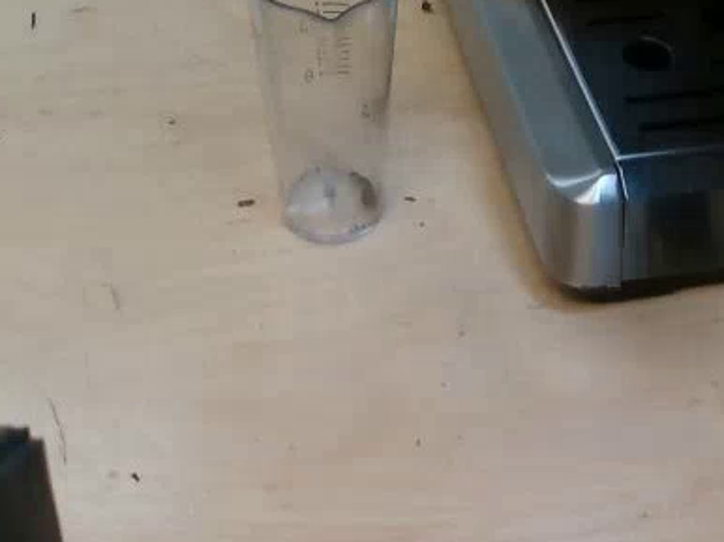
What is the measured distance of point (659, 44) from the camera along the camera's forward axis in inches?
16.78

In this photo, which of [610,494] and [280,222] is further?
[280,222]

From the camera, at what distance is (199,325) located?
410mm

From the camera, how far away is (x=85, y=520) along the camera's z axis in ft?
1.18

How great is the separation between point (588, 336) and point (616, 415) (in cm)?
3.4

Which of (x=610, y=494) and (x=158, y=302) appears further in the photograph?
(x=158, y=302)

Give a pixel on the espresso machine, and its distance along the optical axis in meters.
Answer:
[691,87], 0.408 meters

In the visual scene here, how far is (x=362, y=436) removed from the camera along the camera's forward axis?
0.38 metres

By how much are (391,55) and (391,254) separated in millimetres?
81

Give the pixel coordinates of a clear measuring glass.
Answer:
(325, 77)

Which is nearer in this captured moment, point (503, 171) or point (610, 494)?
point (610, 494)

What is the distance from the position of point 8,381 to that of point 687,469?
22.9 centimetres

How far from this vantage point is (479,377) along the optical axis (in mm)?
394

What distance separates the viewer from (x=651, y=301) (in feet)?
1.36

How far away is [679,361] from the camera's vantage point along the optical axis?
0.40m

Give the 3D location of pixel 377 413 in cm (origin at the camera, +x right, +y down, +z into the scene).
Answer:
(0.5, 4.8, 38.4)

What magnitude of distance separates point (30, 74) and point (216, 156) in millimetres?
101

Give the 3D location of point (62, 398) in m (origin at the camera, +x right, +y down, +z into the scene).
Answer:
(-0.102, 0.043, 0.390)

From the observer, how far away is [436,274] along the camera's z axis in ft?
1.39
